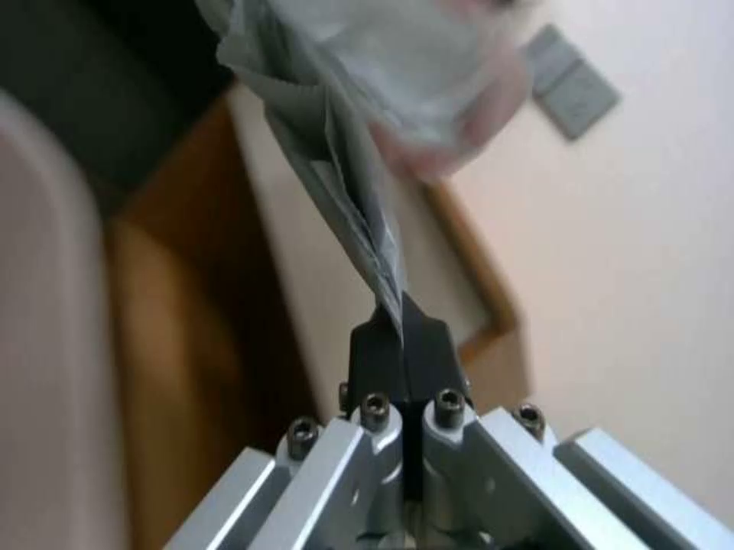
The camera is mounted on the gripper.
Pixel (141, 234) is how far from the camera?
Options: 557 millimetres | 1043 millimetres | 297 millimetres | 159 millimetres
557 millimetres
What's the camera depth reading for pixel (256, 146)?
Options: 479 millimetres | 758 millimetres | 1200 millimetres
479 millimetres
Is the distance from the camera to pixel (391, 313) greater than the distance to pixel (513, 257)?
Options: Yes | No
No
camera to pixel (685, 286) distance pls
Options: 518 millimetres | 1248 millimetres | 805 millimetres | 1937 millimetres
518 millimetres
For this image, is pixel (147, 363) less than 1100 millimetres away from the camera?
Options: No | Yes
Yes
